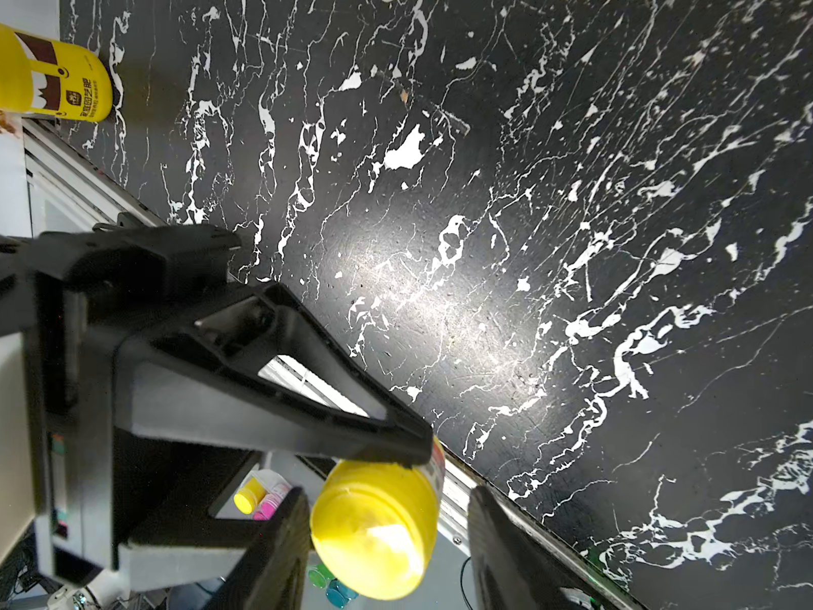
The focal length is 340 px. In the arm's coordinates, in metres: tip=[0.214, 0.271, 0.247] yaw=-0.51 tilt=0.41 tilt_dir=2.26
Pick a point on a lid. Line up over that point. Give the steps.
Lid: at (371, 529)
Going straight down, the gripper lands at: (393, 505)
Gap right in the image ≈ -0.002 m
Gap up in the image ≈ 0.001 m
Image right, in the arm's axes = (cos(yaw), sin(yaw)) = (cos(-0.51), sin(-0.51)) = (0.873, -0.488)
Image up, in the arm's axes = (-sin(yaw), cos(yaw)) = (0.488, 0.873)
Move = gap right × image right + gap up × image up = -0.002 × (0.873, -0.488) + 0.001 × (0.488, 0.873) = (-0.001, 0.002) m
Goal = tip + move = (0.214, 0.271) + (-0.001, 0.002) = (0.213, 0.273) m
Distance to move = √((-0.001)² + 0.002²) = 0.002 m
Already lined up (within 0.02 m)? 0.002 < 0.02, so yes
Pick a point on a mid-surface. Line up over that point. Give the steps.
Mid-surface: at (551, 265)
Going straight down, the gripper lands at: (393, 505)
Gap right in the image ≈ 0.043 m
Gap up in the image ≈ 0.024 m
Image right, in the arm's axes = (cos(yaw), sin(yaw)) = (cos(-0.51), sin(-0.51)) = (0.873, -0.488)
Image up, in the arm's axes = (-sin(yaw), cos(yaw)) = (0.488, 0.873)
Move = gap right × image right + gap up × image up = 0.043 × (0.873, -0.488) + 0.024 × (0.488, 0.873) = (0.049, 0.000) m
Goal = tip + move = (0.214, 0.271) + (0.049, 0.000) = (0.263, 0.271) m
Distance to move = √(0.049² + 0.000²) = 0.049 m
Already lined up (within 0.02 m)? 0.049 ≥ 0.02, so no
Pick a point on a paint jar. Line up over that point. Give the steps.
Paint jar: at (437, 463)
Going straight down, the gripper lands at: (393, 505)
Gap right in the image ≈ 0.007 m
Gap up in the image ≈ 0.003 m
Image right, in the arm's axes = (cos(yaw), sin(yaw)) = (cos(-0.51), sin(-0.51)) = (0.873, -0.488)
Image up, in the arm's axes = (-sin(yaw), cos(yaw)) = (0.488, 0.873)
Move = gap right × image right + gap up × image up = 0.007 × (0.873, -0.488) + 0.003 × (0.488, 0.873) = (0.008, -0.001) m
Goal = tip + move = (0.214, 0.271) + (0.008, -0.001) = (0.222, 0.270) m
Distance to move = √(0.008² + (-0.001)²) = 0.008 m
Already lined up (within 0.02 m)? 0.008 < 0.02, so yes
